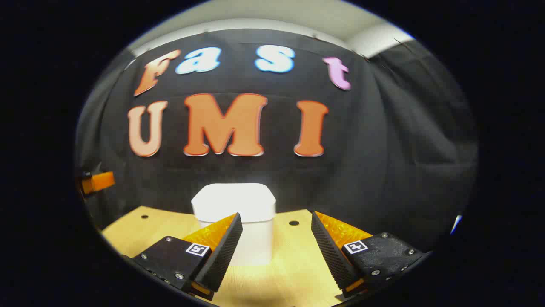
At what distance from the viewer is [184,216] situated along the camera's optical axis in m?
0.494

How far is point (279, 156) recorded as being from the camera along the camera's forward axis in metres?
0.604

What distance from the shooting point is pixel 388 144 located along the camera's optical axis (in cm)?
52.5

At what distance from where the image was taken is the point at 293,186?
64.7 centimetres

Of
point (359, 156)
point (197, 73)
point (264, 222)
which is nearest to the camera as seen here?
point (264, 222)

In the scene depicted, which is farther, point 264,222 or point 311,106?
point 311,106

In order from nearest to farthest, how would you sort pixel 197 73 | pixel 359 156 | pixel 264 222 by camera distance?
pixel 264 222
pixel 197 73
pixel 359 156

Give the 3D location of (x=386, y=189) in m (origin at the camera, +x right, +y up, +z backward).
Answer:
(0.511, -0.166, -0.439)

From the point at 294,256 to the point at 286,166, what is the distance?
438 mm

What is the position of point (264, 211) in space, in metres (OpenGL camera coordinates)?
(-0.020, -0.133, -0.275)

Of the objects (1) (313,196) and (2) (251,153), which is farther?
(1) (313,196)

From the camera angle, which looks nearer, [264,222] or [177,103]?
[264,222]

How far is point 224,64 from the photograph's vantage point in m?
0.459

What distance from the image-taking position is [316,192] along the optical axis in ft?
2.251

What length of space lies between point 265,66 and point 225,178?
60.9 cm

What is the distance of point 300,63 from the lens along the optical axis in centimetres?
53.3

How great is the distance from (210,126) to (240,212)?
421 mm

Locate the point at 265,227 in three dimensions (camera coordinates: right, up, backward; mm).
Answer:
(-19, -187, -283)

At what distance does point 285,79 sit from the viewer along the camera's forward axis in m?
0.534

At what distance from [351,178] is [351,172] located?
32 millimetres

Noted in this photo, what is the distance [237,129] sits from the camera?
537mm

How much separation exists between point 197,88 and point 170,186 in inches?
21.23

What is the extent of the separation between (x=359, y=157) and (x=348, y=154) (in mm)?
62
